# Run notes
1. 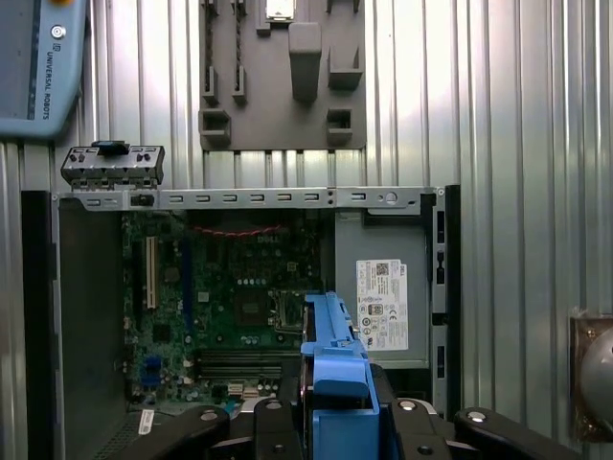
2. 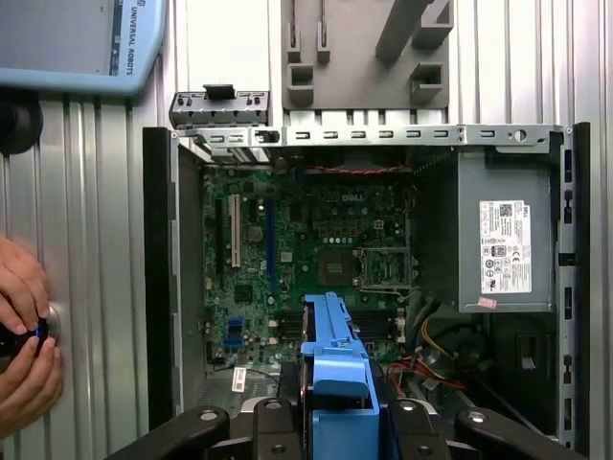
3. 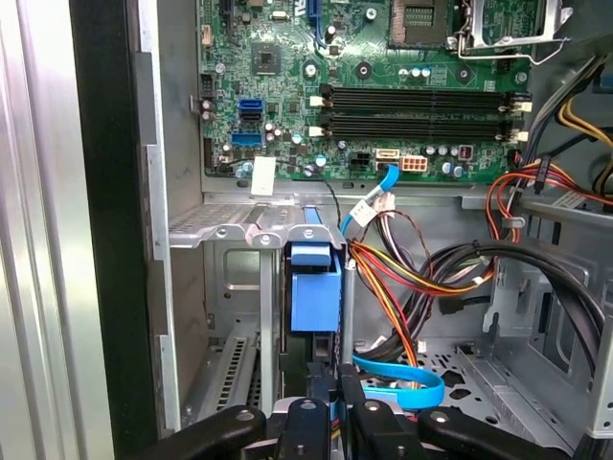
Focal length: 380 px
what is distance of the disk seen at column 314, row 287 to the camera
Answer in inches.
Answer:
6.4 inches
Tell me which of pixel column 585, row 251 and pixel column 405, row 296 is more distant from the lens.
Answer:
pixel column 405, row 296
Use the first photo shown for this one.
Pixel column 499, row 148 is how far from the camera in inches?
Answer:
18.8 inches
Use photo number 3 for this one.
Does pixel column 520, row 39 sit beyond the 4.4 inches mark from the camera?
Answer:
yes
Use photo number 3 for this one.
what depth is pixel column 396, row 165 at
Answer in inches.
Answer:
11.2 inches
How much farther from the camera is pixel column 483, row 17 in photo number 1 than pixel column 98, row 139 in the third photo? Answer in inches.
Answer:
13.5 inches
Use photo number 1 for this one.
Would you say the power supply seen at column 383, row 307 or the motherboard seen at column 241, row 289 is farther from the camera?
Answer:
the motherboard
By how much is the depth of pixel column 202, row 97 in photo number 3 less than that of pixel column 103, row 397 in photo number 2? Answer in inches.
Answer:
8.2 inches
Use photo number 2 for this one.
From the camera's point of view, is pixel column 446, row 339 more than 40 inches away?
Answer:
no
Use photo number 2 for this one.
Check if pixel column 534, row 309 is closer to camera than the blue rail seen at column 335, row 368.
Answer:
no
